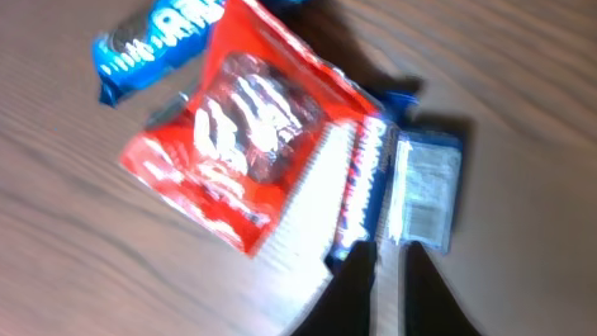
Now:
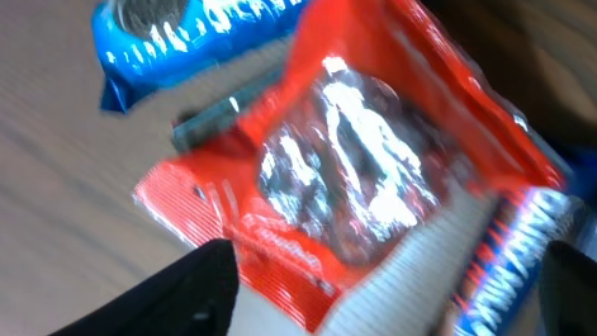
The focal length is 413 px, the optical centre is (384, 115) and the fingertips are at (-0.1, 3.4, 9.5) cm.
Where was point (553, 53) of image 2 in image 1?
[366, 40]
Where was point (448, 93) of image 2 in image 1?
[295, 61]
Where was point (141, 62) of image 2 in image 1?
[124, 70]
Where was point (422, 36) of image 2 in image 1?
[277, 33]
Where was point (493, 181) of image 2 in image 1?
[332, 112]
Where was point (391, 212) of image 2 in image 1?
[278, 141]
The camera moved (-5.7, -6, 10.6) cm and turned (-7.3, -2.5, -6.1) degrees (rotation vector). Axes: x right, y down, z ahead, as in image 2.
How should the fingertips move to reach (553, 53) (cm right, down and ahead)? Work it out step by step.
In image 1: (366, 40)
Lens distortion: small
Corrected for the turn = (366, 40) rotated by (7.3, 2.5, 6.1) degrees = (395, -16)
Disparity in x = 395 - 553 = -158 px
Pixels from centre = 395 - 384 = 11 px
Depth = (focal length · move right - pixels from centre · move ahead) / disparity = (413 · (-5.7) - 11 · 10.6) / (-158) = (-2354.1 - 116.6) / (-158) = -2470.7 / (-158) = 15.6 cm
Right of the camera = (x - centre x) · depth / focal length = (553 - 384) · 15.6 / 413 = 6.4 cm
Down from the camera = (y - centre y) · depth / focal length = (53 - 115) · 15.6 / 413 = -2.3 cm
From the fingertips = (right, down, depth) - fingertips = (6.4, -2.3, 15.6) - (-0.1, 3.4, 9.5) = (6.5, -5.7, 6.1) cm
Would closing now pinch that exact spot? no
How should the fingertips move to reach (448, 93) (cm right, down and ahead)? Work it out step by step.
In image 1: (295, 61)
Lens distortion: small
Corrected for the turn = (295, 61) rotated by (7.3, 2.5, 6.1) degrees = (321, -1)
Disparity in x = 321 - 448 = -127 px
Pixels from centre = 321 - 384 = -63 px
Depth = (focal length · move right - pixels from centre · move ahead) / disparity = (413 · (-5.7) - (-63) · 10.6) / (-127) = (-2354.1 - (-667.8)) / (-127) = -1686.3 / (-127) = 13.3 cm
Right of the camera = (x - centre x) · depth / focal length = (448 - 384) · 13.3 / 413 = 2.1 cm
Down from the camera = (y - centre y) · depth / focal length = (93 - 115) · 13.3 / 413 = -0.7 cm
From the fingertips = (right, down, depth) - fingertips = (2.1, -0.7, 13.3) - (-0.1, 3.4, 9.5) = (2.2, -4.1, 3.8) cm
Would closing now pinch that exact spot? no
